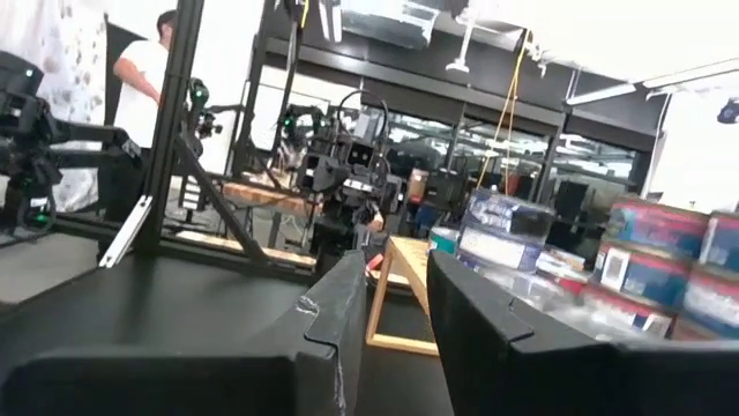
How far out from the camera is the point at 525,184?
4114 mm

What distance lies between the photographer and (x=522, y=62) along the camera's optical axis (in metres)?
3.890

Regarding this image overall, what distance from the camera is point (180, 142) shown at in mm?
760

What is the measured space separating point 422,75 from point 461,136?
0.746m

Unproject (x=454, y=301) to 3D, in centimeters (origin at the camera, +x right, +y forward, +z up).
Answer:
(1.9, 8.1, -2.0)

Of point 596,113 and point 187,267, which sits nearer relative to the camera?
point 187,267

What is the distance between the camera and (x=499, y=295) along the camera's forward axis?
7.7 cm

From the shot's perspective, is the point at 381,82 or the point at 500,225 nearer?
the point at 500,225

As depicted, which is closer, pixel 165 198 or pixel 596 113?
pixel 165 198

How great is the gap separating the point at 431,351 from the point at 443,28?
339.3 centimetres

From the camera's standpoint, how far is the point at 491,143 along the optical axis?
12.974 ft

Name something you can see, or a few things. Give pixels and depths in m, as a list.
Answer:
- tins (512, 227): 0.364 m
- shelf (407, 343): 0.572 m

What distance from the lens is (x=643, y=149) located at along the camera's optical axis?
3973 mm

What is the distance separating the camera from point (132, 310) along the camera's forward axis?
499 mm

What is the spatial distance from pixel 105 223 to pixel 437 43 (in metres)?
3.514

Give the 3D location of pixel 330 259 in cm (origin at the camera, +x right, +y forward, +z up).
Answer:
(-7.3, 76.2, -10.8)

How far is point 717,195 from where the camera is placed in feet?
10.478

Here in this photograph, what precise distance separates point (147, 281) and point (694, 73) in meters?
4.212
